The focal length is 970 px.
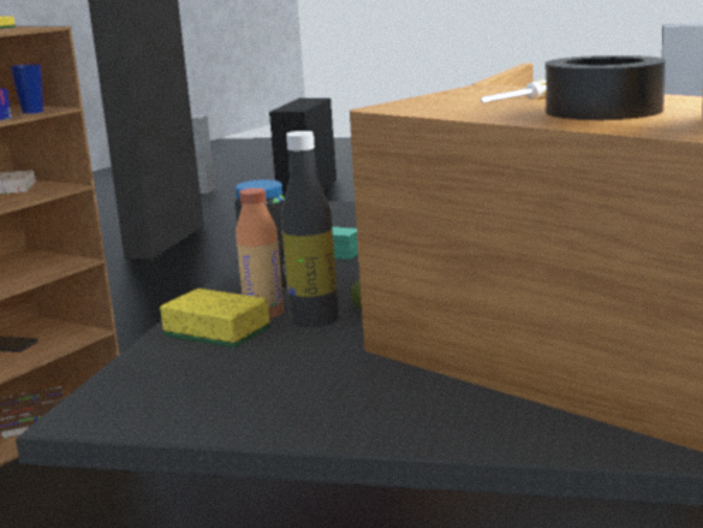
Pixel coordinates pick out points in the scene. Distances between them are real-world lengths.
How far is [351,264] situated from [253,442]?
542 millimetres

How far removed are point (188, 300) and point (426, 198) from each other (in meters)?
0.36

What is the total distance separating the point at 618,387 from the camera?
0.87 metres

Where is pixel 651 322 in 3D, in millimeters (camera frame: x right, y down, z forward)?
(261, 51, 824)

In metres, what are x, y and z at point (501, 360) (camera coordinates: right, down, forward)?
(0.149, 0.096, 0.956)

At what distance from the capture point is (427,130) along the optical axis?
3.105 feet

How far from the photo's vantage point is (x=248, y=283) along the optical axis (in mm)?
1207

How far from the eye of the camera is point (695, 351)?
0.80m

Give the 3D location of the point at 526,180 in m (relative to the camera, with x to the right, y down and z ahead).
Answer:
(0.161, -0.077, 0.878)

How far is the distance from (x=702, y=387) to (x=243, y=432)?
42.2 centimetres

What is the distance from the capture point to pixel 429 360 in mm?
1027

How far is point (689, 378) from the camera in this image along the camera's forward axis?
812 millimetres

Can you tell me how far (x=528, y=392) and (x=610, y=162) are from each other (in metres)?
0.26

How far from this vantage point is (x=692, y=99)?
964 mm

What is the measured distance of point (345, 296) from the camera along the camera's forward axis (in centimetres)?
127.8

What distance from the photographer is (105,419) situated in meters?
0.98
